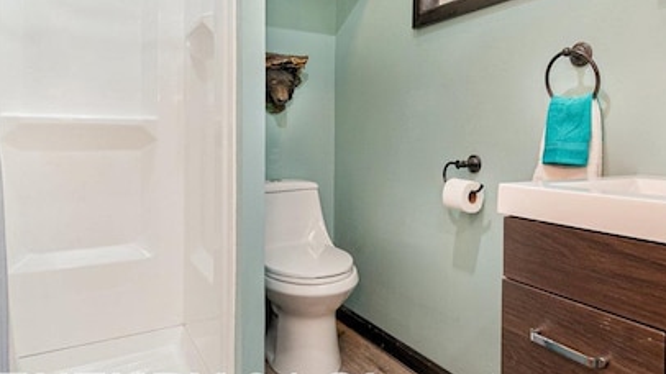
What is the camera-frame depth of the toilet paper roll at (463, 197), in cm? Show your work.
Edge pixels: (441, 195), (484, 195)
Real size across the line of sight ≈ 14.7 cm
Apparent size = 484 - 441 = 43 px
Focal length ≈ 470 px
Depth = focal length · real size / apparent size = 470 · 14.7 / 43 = 160.7 cm
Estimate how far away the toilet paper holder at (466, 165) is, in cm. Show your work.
Edge pixels: (441, 172), (481, 163)
Real size across the line of sight ≈ 14.9 cm
Apparent size = √((481 - 441)² + (172 - 163)²) = 41 px
Depth = focal length · real size / apparent size = 470 · 14.9 / 41 = 170.8 cm
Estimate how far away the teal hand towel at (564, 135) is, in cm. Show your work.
Edge pixels: (572, 95), (564, 166)
Real size across the line of sight ≈ 19.7 cm
Apparent size = √((572 - 564)² + (166 - 95)²) = 71 px
Depth = focal length · real size / apparent size = 470 · 19.7 / 71 = 130.4 cm
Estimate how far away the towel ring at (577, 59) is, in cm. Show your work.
Edge pixels: (543, 76), (601, 76)
Real size across the line of sight ≈ 16.3 cm
Apparent size = 601 - 543 = 58 px
Depth = focal length · real size / apparent size = 470 · 16.3 / 58 = 132.1 cm
